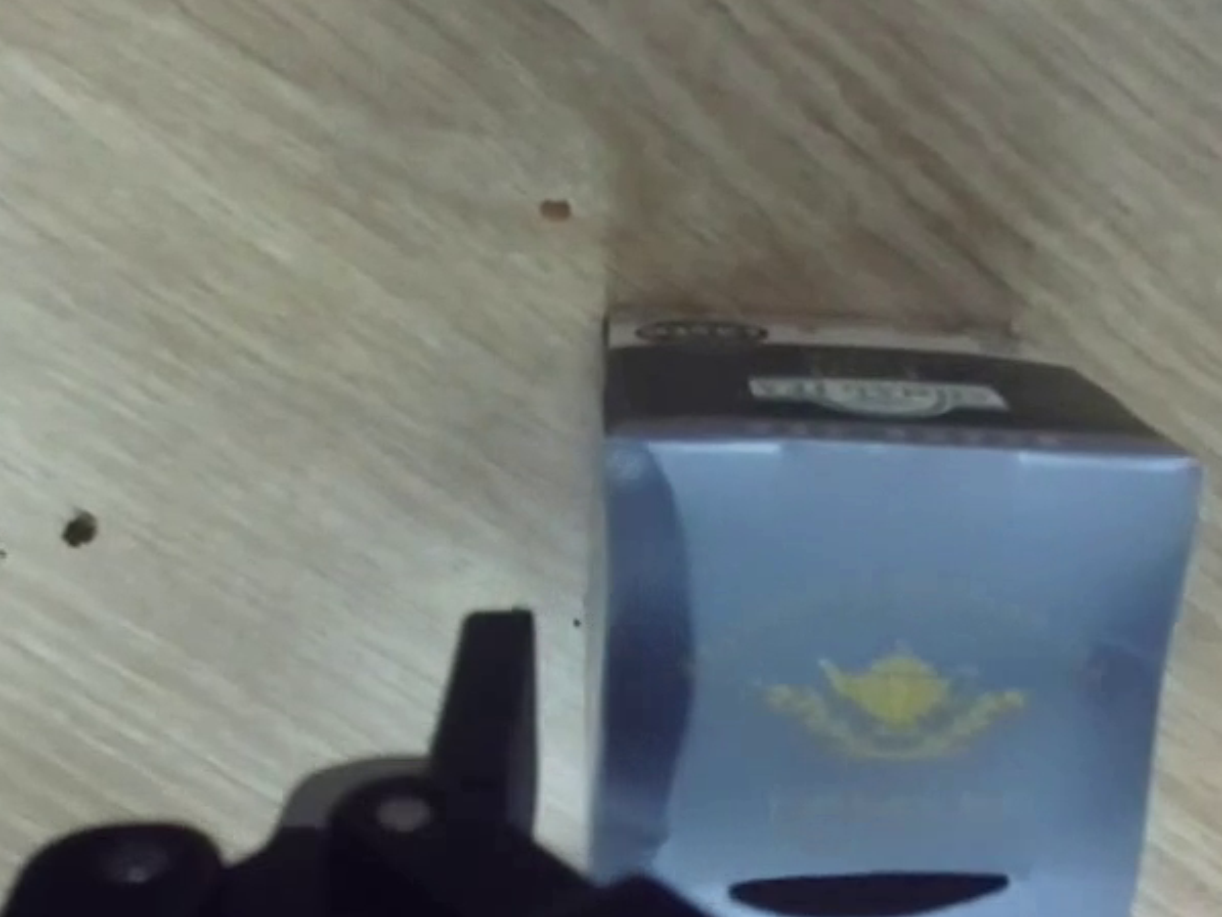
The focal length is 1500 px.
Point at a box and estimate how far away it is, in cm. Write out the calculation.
Position in the image: (889, 600)
Edge pixels: (602, 653), (1162, 685)
Apparent size = √((1162 - 602)² + (685 - 653)²) = 561 px
Actual size ≈ 5.8 cm
Distance = focal length × actual size / apparent size = 1500 × 5.8 / 561 = 15.5 cm
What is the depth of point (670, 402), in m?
0.16
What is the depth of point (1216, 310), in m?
0.23
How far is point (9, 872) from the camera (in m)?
0.26
